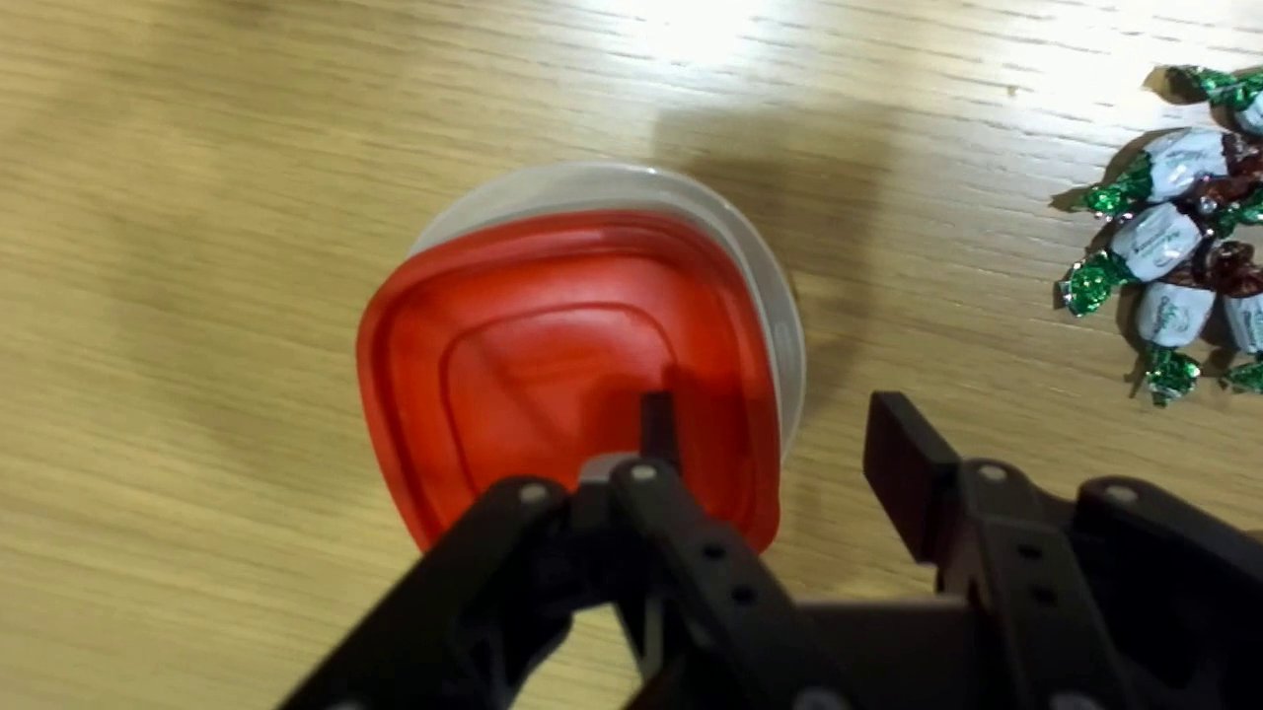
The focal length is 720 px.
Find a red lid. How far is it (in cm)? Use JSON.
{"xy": [558, 314], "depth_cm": 18.8}
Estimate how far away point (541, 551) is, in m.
0.111
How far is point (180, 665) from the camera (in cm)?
36.6
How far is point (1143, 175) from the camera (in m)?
0.228
